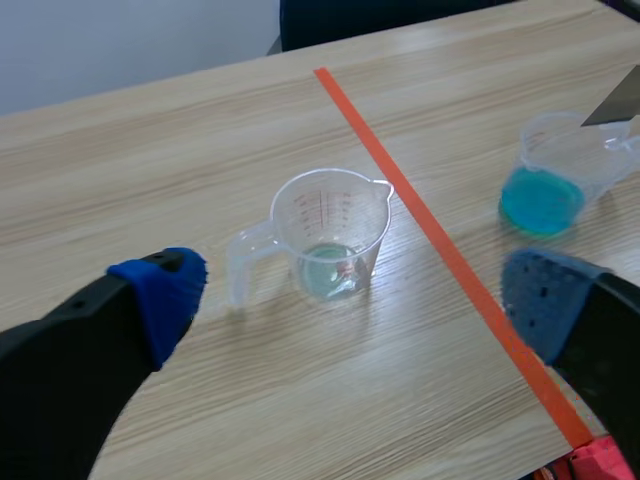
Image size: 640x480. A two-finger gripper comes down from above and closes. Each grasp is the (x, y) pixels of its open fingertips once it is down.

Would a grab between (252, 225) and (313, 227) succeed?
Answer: Yes

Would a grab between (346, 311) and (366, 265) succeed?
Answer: No

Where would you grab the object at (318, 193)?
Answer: [[299, 296], [319, 251]]

